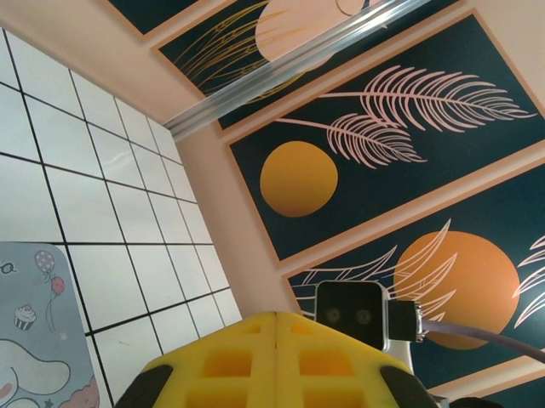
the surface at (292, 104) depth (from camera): 0.797 m.
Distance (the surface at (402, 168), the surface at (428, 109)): 0.140 m.
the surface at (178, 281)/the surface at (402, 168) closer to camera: The surface at (178, 281).
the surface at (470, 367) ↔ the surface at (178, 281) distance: 0.577 m.
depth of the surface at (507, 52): 0.688 m.
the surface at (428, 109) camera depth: 0.716 m.
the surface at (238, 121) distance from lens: 0.827 m.
